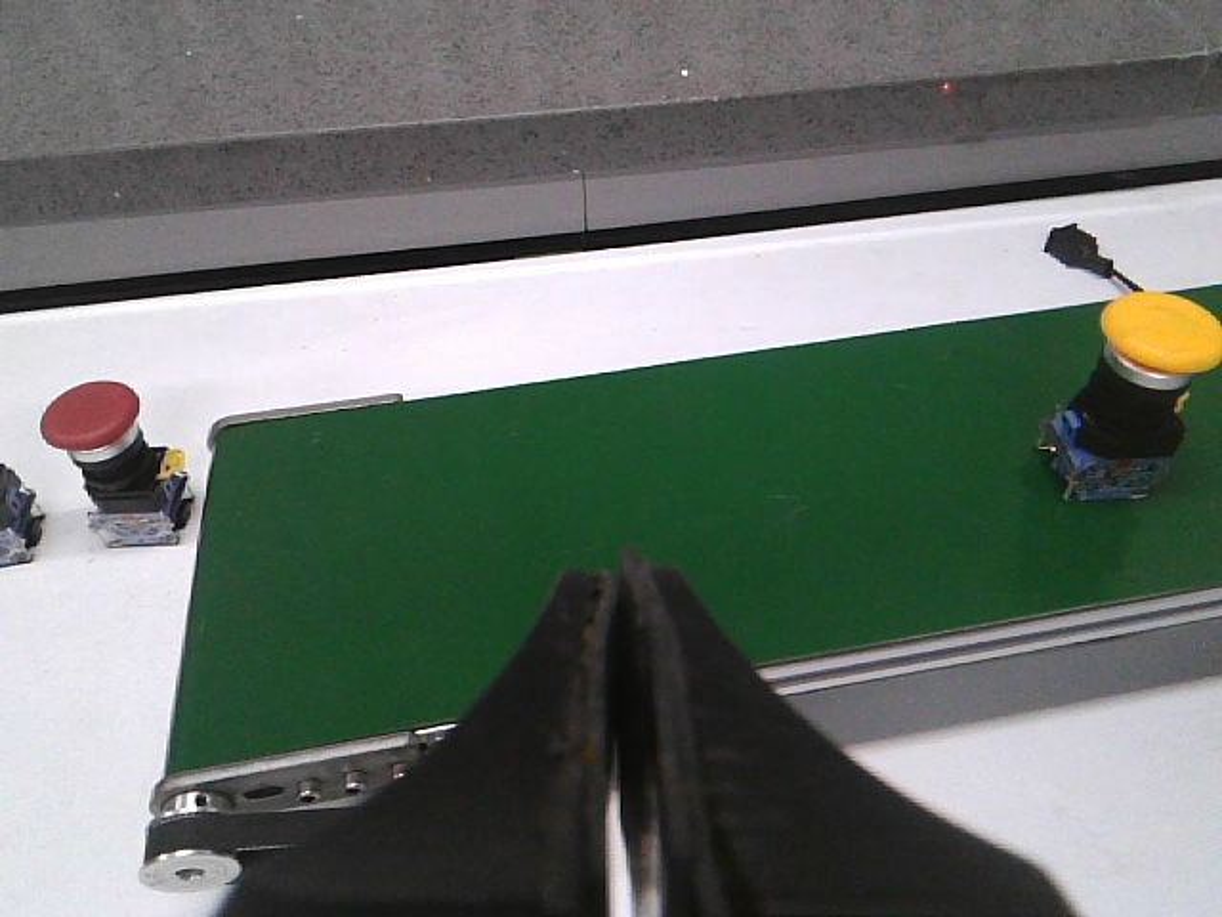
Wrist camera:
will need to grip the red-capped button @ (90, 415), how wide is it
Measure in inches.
Approximately 1.4 in.
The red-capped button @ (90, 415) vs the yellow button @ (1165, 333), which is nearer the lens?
The yellow button, by the look of it.
